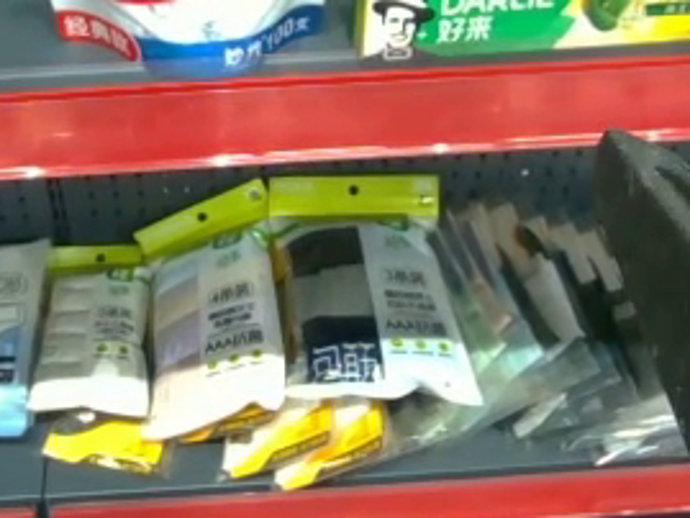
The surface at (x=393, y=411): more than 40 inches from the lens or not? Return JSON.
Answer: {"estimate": false}
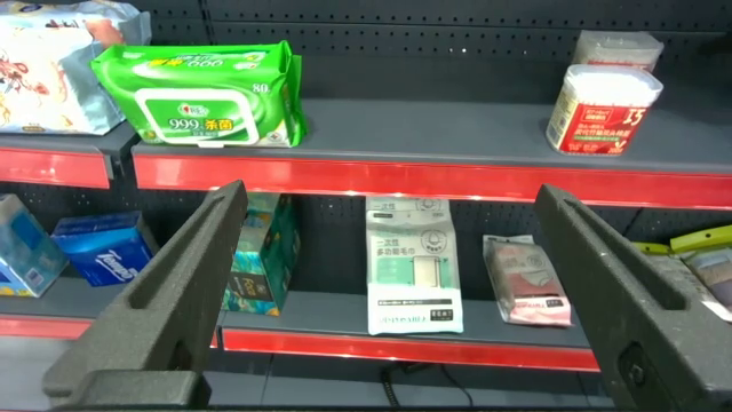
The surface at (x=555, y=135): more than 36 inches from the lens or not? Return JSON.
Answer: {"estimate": false}
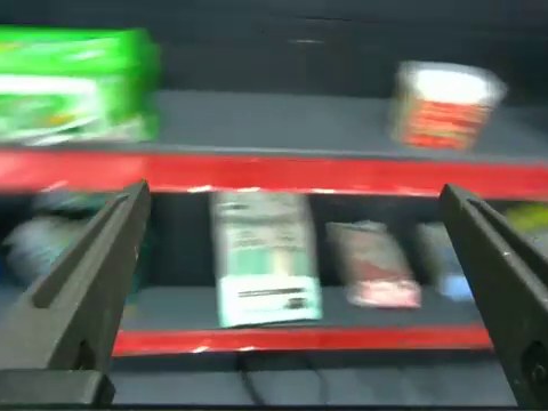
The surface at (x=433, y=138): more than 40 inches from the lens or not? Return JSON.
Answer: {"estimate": false}
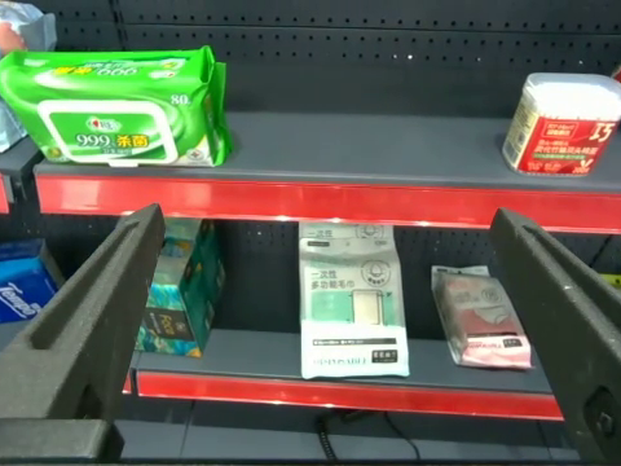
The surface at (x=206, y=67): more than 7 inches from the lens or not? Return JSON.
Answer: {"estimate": true}
